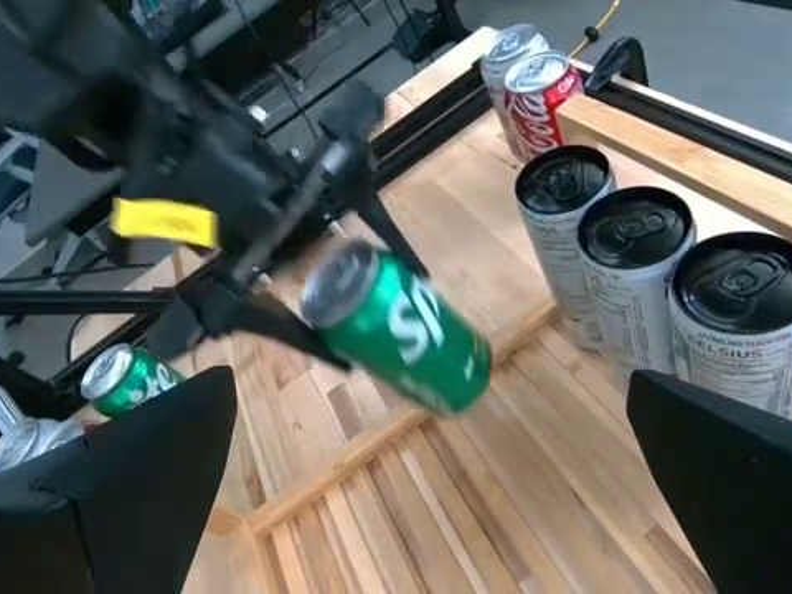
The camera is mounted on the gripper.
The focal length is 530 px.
**Question:** Alignment to the red can at (543, 81), two components please: lateral and vertical. A rough figure will do.
**Answer:** right: 111 mm, then up: 67 mm

**Question:** gripper axis vs the green aluminium soda can at (378, 314): inside 30 mm?
**Answer:** no

**Question:** What side-to-side motion aligns the claw with the dark-topped can at (744, 294)? A rough figure will do.
**Answer:** right: 135 mm

**Question:** How far ahead of your fingertips is the dark-topped can at (744, 294), counting only the way the gripper faces? A rough figure will do.
**Answer:** 112 mm

